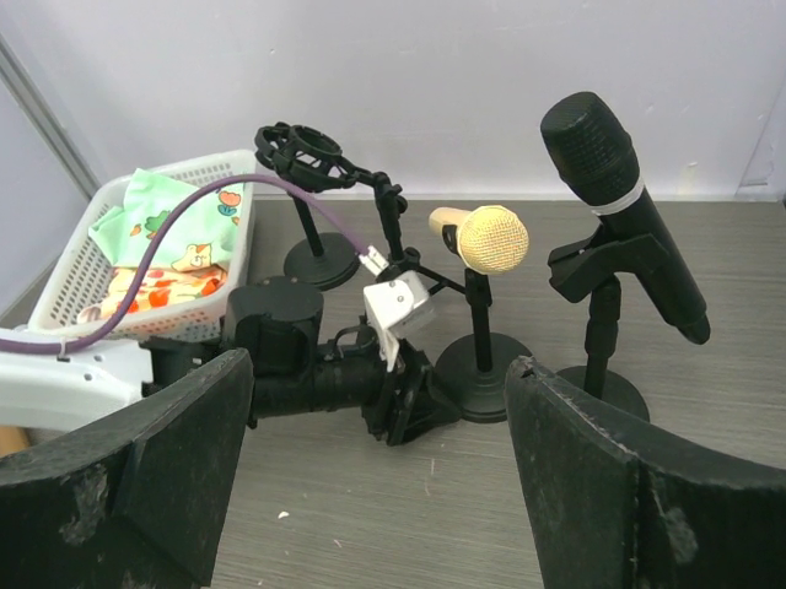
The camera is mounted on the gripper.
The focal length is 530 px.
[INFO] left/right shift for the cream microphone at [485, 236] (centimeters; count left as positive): -7.0
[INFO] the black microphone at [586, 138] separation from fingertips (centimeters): 21.7
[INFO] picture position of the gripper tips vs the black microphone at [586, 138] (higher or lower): lower
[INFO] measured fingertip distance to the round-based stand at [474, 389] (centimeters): 42.1
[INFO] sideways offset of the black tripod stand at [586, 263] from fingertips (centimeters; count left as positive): -14.1
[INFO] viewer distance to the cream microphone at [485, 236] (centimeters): 35.8
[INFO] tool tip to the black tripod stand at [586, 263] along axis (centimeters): 17.1
